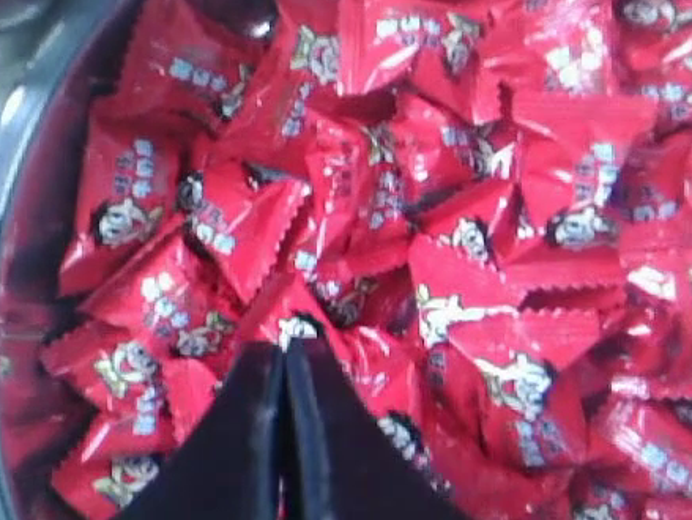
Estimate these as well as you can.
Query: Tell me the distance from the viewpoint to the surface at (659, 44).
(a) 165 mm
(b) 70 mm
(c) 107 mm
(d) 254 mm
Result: (a)
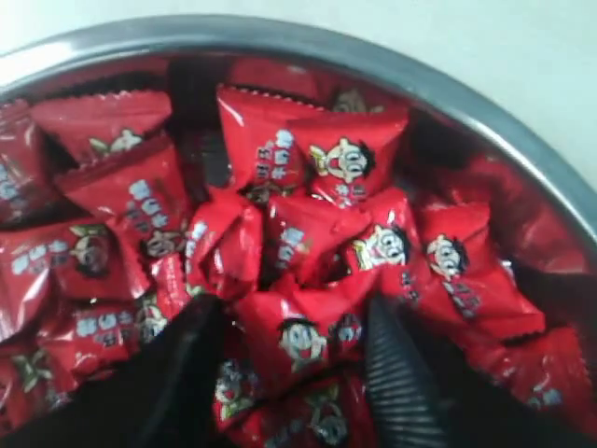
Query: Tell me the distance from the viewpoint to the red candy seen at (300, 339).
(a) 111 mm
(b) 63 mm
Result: (a)
